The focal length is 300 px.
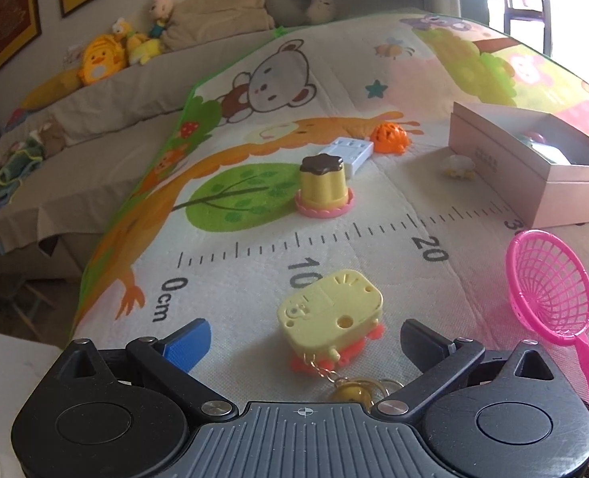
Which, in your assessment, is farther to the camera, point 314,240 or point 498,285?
point 314,240

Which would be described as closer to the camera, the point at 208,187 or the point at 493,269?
the point at 493,269

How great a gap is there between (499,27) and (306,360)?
354.7 cm

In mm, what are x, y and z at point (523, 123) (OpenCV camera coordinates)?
(340, -178, 326)

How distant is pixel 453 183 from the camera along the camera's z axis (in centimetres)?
29.0

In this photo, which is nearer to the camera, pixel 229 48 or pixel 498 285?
pixel 498 285

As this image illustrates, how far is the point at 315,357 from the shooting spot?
0.140 metres

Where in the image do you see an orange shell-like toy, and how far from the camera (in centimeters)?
(389, 139), 35.4 centimeters

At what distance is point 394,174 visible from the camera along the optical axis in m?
0.317

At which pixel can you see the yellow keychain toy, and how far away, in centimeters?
[331, 313], 15.2 centimeters

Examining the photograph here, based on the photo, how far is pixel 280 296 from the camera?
7.82 inches

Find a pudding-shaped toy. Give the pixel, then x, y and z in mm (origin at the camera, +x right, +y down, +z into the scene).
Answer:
(323,185), at (25, -46, 254)

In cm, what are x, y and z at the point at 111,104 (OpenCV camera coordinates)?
(-86.8, -64.4, 111.7)

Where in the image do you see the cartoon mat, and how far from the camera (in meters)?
(343, 241), 0.237 meters

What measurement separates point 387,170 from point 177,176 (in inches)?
11.89

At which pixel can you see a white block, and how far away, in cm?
(349,151), 33.5 cm

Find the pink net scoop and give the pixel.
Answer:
(551, 293)

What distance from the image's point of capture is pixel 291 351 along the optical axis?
16.2 centimetres

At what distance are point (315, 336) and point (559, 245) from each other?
0.177 meters

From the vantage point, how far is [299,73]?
620 mm

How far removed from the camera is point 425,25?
1.663ft

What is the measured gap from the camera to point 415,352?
0.113m

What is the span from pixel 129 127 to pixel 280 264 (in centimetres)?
127.6
